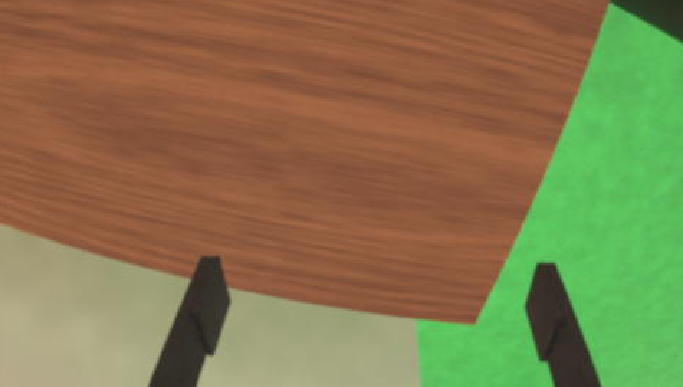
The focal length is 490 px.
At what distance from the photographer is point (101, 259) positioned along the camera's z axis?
0.617 metres

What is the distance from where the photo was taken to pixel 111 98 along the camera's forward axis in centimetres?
28.8

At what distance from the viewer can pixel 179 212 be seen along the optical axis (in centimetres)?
33.5

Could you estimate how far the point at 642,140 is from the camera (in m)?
1.211

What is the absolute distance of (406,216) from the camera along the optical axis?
1.055ft

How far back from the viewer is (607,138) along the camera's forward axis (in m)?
1.218

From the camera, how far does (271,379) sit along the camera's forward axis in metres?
0.527

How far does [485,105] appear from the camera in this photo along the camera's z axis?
0.273 meters
